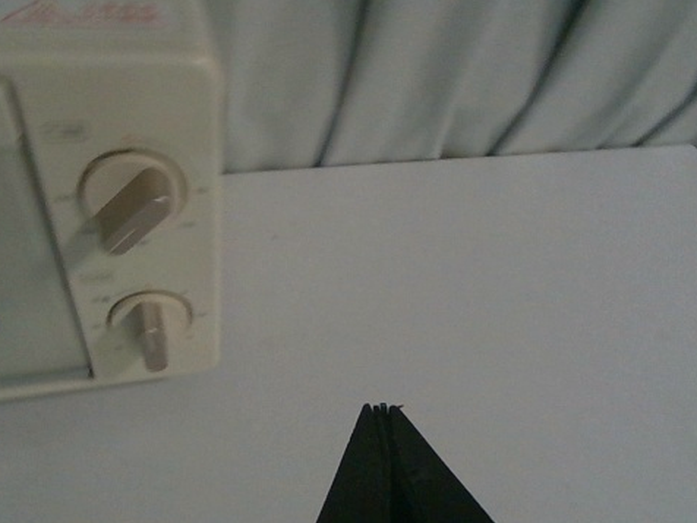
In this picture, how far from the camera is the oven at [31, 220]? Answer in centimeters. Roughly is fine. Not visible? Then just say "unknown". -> 20
